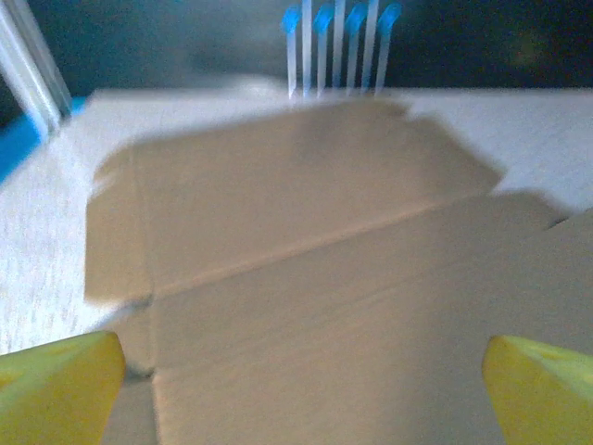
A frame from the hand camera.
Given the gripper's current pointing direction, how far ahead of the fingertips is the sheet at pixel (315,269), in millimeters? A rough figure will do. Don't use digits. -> One hundred forty-two millimetres
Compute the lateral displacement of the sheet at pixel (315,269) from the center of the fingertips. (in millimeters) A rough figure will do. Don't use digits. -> Right: nine millimetres
